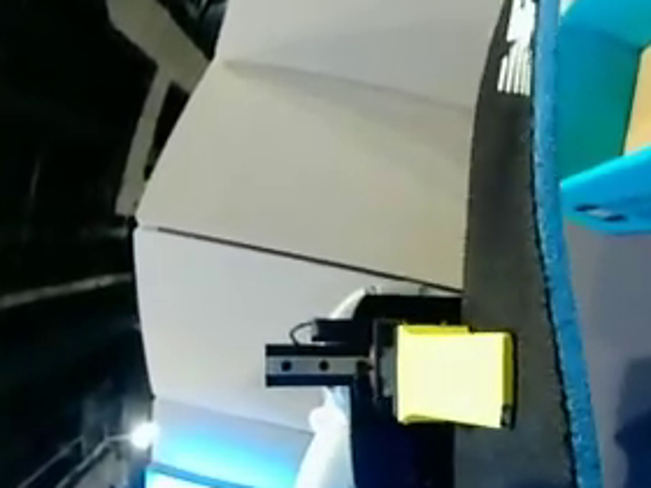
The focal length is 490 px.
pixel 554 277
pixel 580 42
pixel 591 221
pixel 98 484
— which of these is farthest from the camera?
pixel 98 484

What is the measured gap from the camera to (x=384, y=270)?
1.565 meters

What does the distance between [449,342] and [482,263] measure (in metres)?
0.022

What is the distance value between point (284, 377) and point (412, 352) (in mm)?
72

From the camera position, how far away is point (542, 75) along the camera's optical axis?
8.9 cm

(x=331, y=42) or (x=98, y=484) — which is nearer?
(x=331, y=42)

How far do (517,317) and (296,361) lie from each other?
11.1 centimetres

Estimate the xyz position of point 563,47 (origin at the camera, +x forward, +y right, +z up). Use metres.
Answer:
(0.583, 0.298, 0.286)

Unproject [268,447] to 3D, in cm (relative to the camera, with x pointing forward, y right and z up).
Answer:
(193.4, -27.9, -81.8)

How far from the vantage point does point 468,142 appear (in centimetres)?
172.9

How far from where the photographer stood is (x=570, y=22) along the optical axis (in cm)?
58.0

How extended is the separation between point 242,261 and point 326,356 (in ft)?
4.795

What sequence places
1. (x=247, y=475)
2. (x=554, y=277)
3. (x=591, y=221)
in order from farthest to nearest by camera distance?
(x=247, y=475)
(x=591, y=221)
(x=554, y=277)

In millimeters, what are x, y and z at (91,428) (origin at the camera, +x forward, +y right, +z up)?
(4848, -2806, -1809)

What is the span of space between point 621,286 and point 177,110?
595.7cm

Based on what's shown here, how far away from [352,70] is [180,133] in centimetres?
67.6

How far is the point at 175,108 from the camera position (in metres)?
5.701

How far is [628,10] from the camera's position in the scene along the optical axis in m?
0.498

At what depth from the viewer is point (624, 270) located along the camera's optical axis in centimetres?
50.9

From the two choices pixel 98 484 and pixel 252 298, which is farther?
pixel 98 484

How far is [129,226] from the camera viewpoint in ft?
17.852

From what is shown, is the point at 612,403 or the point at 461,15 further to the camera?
the point at 461,15

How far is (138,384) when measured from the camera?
5.601 meters
